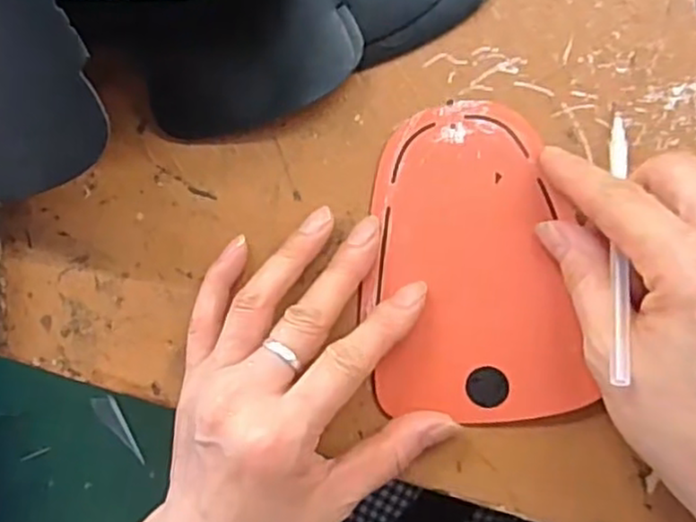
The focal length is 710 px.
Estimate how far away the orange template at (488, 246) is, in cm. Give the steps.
Endpoints: (480, 100), (480, 425)
True size ≈ 13.8 cm
Size in pixels = 425 - 100 = 325 px
Depth = focal length × true size / size in pixels = 710 × 13.8 / 325 = 30.1 cm
